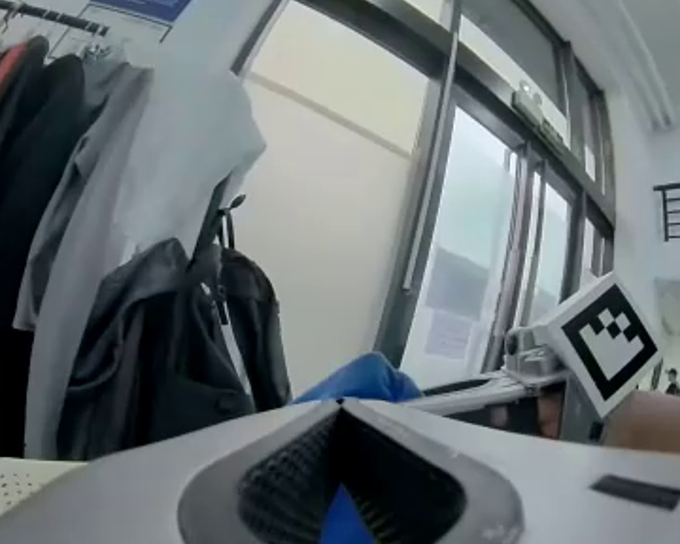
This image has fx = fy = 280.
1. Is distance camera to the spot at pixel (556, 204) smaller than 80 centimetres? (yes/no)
No.
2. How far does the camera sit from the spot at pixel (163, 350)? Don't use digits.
Thirty-seven centimetres.
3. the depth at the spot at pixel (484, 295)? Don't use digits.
One hundred forty-nine centimetres.
